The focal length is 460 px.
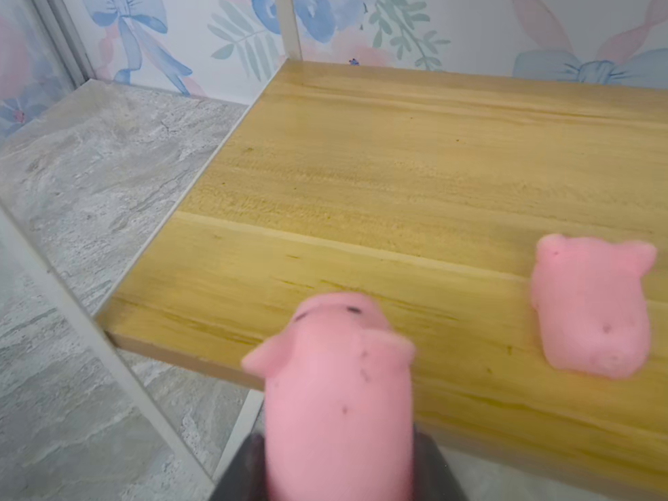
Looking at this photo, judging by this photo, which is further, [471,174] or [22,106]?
[22,106]

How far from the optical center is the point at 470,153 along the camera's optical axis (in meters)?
0.216

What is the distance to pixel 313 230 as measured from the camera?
195mm

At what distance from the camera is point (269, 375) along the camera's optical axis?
0.304ft

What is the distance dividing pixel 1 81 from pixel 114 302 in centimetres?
61.0

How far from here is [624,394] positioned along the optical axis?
5.56 inches

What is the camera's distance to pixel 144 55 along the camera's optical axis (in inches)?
24.49

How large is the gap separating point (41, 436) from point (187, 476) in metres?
0.112

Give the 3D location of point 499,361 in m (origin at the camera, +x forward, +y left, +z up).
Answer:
(0.151, -0.053, -0.033)

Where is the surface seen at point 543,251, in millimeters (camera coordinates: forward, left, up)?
(145, -66, 0)

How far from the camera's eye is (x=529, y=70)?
42.9 centimetres

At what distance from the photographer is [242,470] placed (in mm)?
85

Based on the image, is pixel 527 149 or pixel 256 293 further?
pixel 527 149

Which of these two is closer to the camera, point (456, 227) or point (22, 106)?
point (456, 227)

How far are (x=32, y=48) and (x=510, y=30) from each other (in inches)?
25.10

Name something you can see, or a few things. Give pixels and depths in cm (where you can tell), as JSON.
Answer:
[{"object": "grey marbled floor", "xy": [38, 228]}, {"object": "soft pink pig-shaped toy", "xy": [340, 398], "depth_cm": 8.7}, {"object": "yellow-tan wooden shelf board", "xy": [425, 172], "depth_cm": 21.1}]

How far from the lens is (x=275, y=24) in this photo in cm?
50.6

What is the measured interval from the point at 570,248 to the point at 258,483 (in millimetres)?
111
